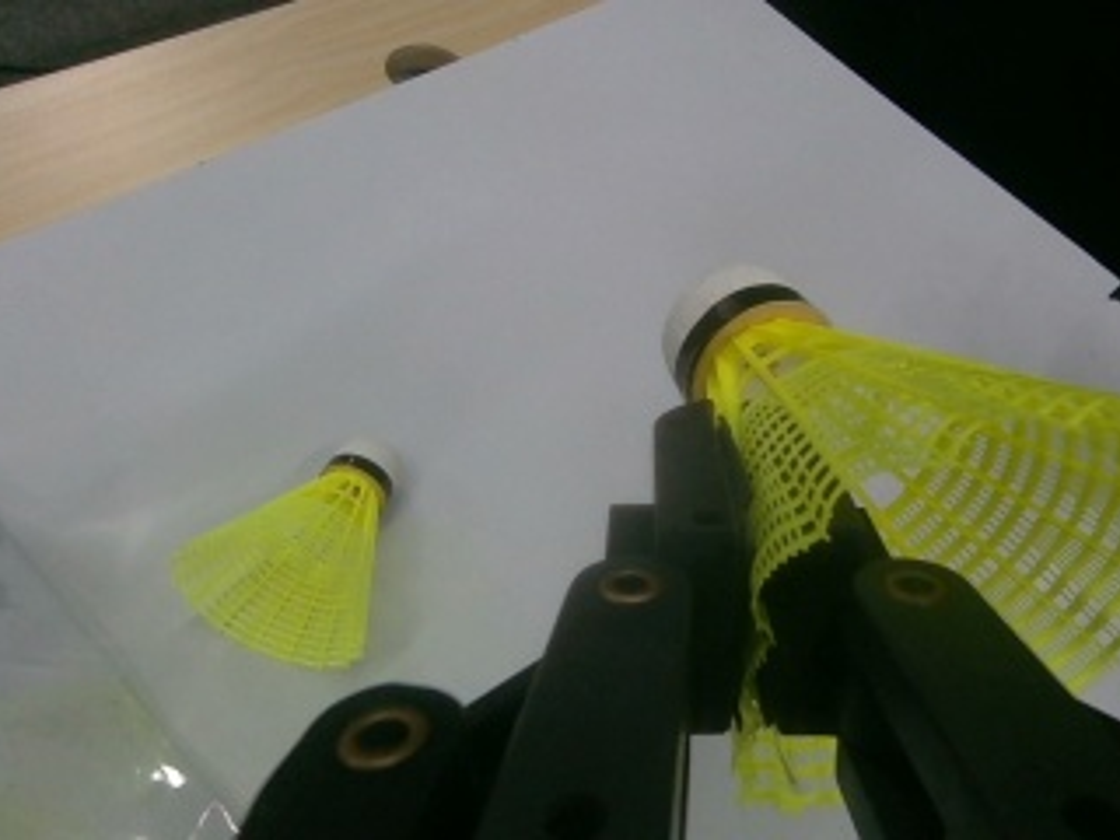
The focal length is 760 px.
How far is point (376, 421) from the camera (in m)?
0.313
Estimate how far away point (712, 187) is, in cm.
44.2
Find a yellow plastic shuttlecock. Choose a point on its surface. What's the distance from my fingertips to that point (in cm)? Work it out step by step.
Where the fingertips would meet: pixel (725, 464), depth ≈ 11.2 cm
Yellow plastic shuttlecock: pixel (274, 568), depth ≈ 26.6 cm
Forward = object depth − fingertip depth = 26.6 − 11.2 = 15.4 cm
Right of the fingertips ≈ -14.4 cm
Down from the fingertips ≈ 4.6 cm
Distance = √(forward² + right² + down²) = √(15.4² + (-14.4)² + 4.6²) = 21.6 cm
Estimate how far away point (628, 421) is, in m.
0.349
